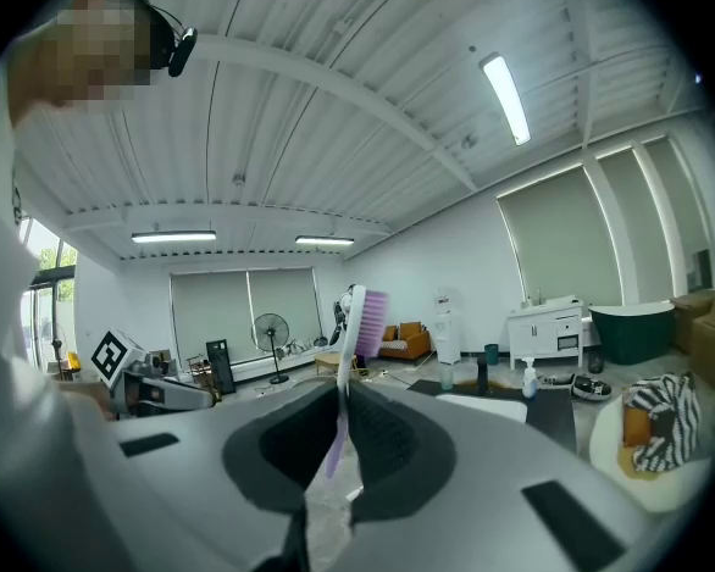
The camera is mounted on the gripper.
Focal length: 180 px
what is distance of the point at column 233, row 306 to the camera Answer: The camera is 3.533 meters from the point at column 233, row 306.
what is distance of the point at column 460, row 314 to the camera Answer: The camera is 3.000 meters from the point at column 460, row 314.
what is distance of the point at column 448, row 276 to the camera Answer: The camera is 3.170 meters from the point at column 448, row 276.
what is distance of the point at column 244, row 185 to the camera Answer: The camera is 1.750 meters from the point at column 244, row 185.
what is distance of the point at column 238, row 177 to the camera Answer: The camera is 1.582 meters from the point at column 238, row 177.
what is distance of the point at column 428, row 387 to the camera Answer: The camera is 0.918 meters from the point at column 428, row 387.
